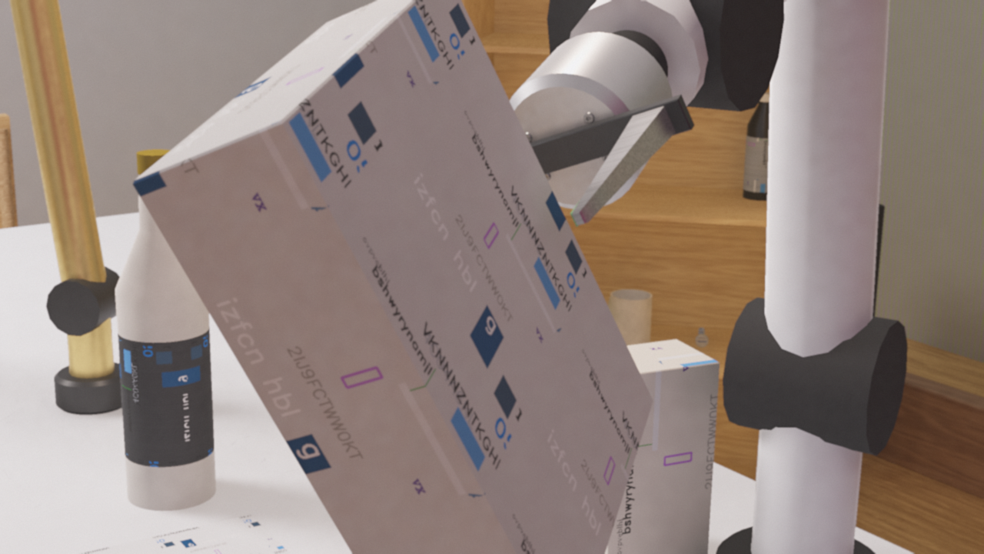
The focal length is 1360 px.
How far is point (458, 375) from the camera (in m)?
0.457
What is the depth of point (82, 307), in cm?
134.4
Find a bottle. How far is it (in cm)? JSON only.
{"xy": [164, 373], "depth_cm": 112.7}
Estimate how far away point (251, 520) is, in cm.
114.3
